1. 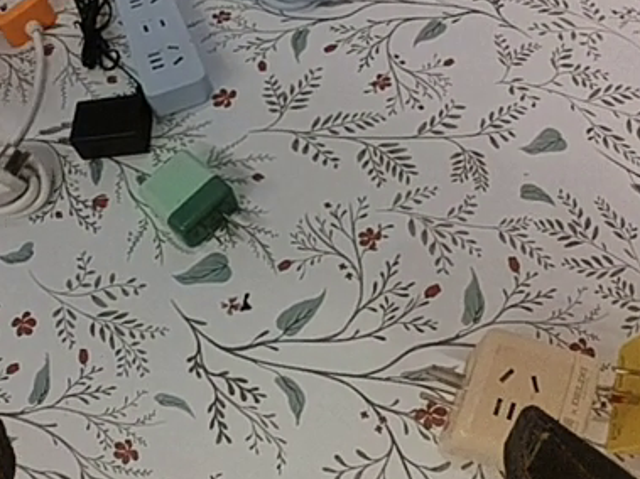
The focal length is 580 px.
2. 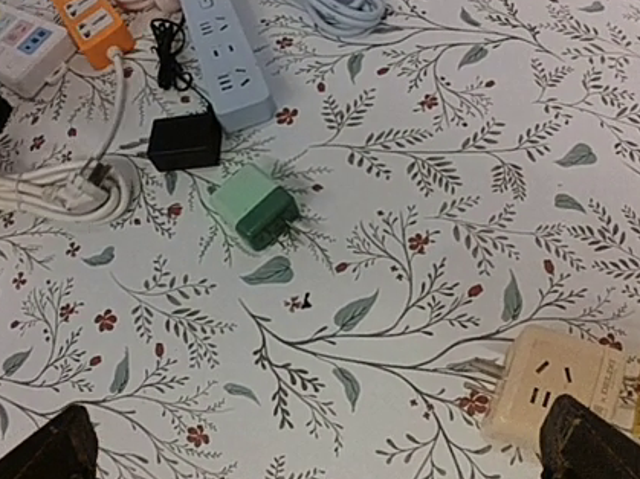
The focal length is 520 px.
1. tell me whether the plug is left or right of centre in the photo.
Right.
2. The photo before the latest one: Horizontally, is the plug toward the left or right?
Right.
